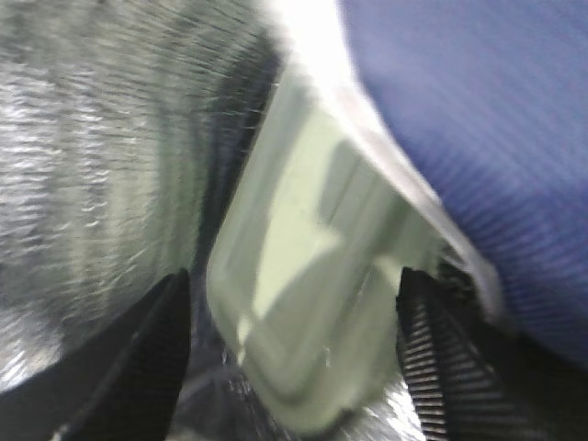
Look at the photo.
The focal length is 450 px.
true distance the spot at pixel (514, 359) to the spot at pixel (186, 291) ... 7.3 centimetres
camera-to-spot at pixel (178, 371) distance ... 10.8 centimetres
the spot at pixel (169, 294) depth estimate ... 10.1 centimetres
